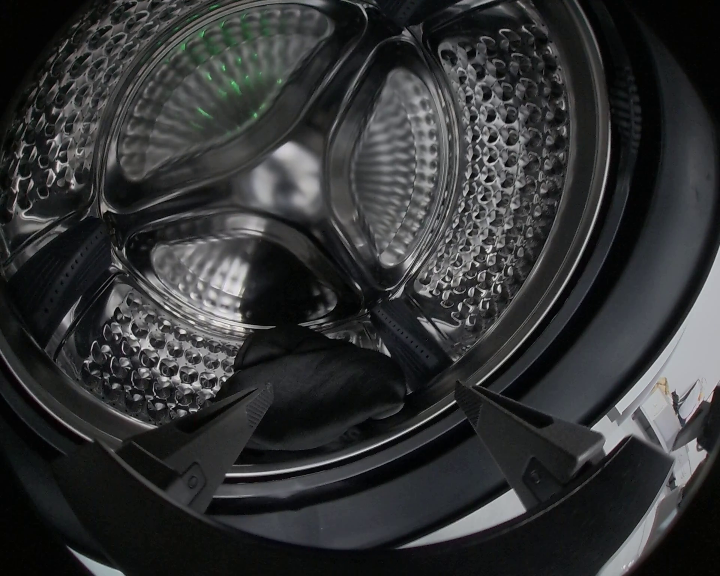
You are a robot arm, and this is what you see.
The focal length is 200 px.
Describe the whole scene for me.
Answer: The camera looks into the shiny perforated metal drum of a front-loading washer or dryer, with a dark piece of fabric lying at the bottom. Two dark, pointed gripper fingers reach in from the lower edge. A bit of the white machine front and some blurry clutter show at the lower right.
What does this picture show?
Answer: A two-fingered gripper at the opening of a laundry machine drum with a black cloth item inside.
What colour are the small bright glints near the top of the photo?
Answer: Green
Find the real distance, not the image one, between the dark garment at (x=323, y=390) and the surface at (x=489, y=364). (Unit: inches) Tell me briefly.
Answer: Roughly 5.1 in in a straight line.
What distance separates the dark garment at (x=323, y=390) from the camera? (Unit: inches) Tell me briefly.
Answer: It's 5.5 in away.
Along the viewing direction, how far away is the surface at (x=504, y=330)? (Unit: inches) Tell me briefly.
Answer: Roughly 5.1 in from the viewpoint.
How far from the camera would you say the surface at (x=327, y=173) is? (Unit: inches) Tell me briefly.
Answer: 7.6 in.
